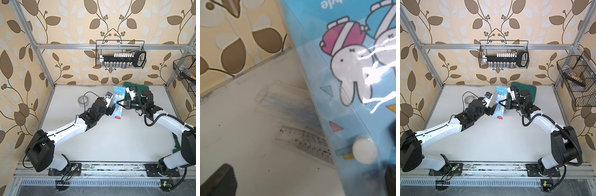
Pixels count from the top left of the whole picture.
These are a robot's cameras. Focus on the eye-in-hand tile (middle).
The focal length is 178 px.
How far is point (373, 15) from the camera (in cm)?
9.8
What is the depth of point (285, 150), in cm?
34.5
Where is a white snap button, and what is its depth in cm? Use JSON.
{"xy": [363, 150], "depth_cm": 9.6}
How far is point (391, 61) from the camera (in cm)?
9.7
